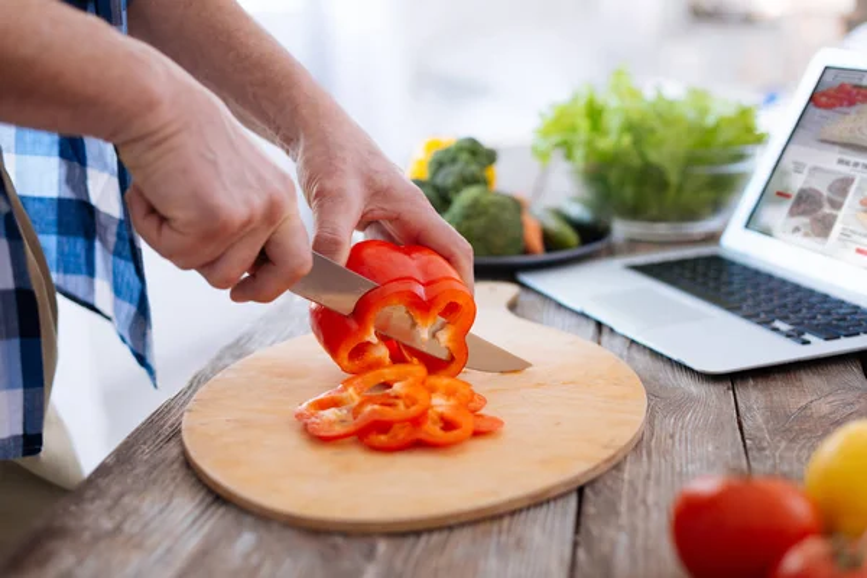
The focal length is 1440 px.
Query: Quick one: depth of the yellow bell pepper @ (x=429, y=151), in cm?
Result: About 156.7 centimetres.
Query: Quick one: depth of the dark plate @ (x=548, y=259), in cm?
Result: About 142.0 centimetres.
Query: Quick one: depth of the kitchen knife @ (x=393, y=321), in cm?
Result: About 115.4 centimetres.
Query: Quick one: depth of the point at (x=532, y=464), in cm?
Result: About 101.3 centimetres.
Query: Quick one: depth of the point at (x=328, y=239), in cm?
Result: About 113.1 centimetres.
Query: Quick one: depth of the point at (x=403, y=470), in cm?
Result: About 101.3 centimetres.
